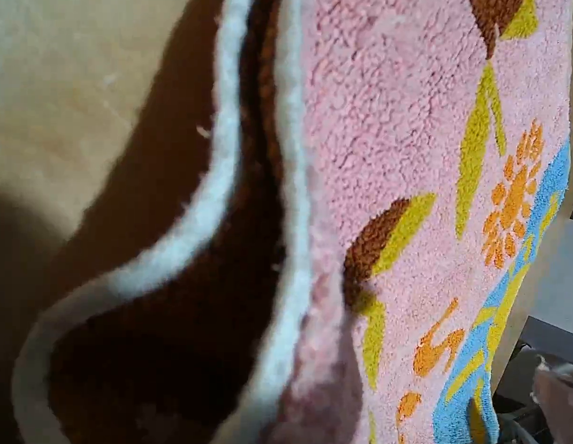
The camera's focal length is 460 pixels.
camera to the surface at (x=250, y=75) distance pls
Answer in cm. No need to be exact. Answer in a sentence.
The surface at (x=250, y=75) is at a depth of 9 cm.
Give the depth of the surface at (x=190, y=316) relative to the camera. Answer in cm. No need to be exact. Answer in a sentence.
The camera is separated from the surface at (x=190, y=316) by 9 cm.
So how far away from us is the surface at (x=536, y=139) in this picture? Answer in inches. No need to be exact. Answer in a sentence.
Measured from the camera, the surface at (x=536, y=139) is 10 in away.
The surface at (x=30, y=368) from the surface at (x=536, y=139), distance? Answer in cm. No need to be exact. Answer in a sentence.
Between the surface at (x=30, y=368) and the surface at (x=536, y=139), the distance is 27 cm.
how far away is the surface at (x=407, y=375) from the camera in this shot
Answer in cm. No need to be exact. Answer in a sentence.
From where the picture was taken, the surface at (x=407, y=375) is about 21 cm away.
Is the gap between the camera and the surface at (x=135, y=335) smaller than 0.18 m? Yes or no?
Yes.
